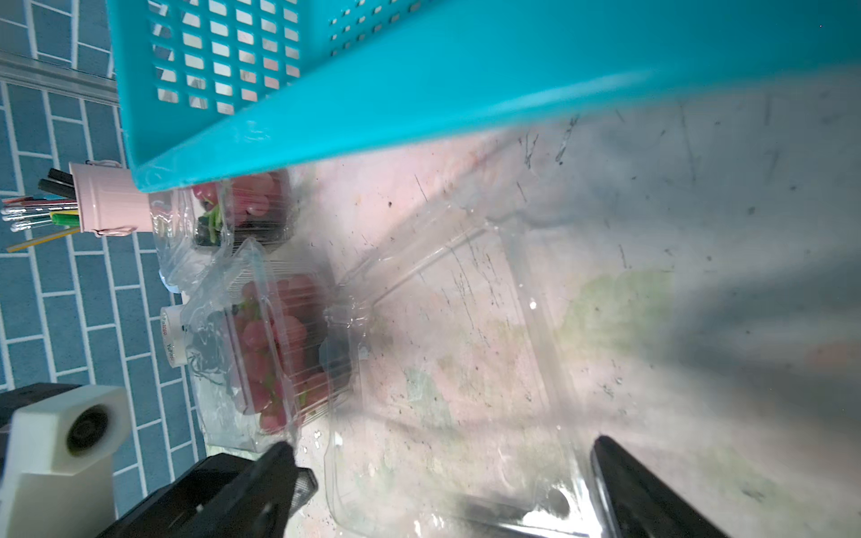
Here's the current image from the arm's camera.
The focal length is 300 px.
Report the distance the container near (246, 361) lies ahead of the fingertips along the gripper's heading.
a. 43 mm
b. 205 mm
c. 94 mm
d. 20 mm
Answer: c. 94 mm
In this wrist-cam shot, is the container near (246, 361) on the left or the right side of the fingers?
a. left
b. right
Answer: a. left
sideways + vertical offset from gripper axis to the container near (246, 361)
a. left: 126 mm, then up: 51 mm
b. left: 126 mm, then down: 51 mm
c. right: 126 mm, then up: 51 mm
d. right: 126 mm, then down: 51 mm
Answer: b. left: 126 mm, then down: 51 mm
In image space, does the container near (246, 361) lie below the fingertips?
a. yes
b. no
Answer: b. no
